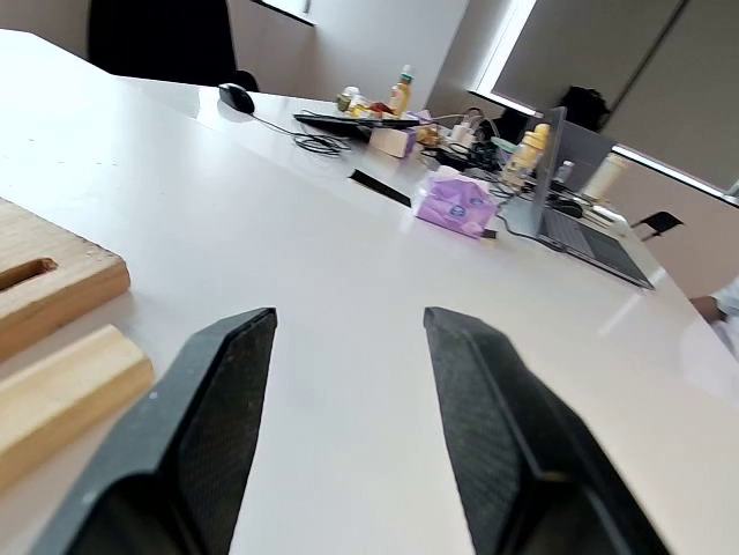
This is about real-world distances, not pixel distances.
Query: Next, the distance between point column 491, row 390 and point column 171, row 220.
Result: Approx. 352 millimetres.
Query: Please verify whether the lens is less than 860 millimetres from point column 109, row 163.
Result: Yes.
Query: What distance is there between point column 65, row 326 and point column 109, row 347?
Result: Approx. 52 millimetres.
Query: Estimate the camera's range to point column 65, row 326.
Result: Approx. 211 millimetres.
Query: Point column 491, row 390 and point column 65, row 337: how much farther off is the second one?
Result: Approx. 142 millimetres.
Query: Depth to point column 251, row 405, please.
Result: Approx. 84 millimetres.
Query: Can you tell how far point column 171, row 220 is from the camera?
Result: Approx. 336 millimetres.
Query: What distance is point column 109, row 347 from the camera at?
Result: Approx. 186 millimetres.
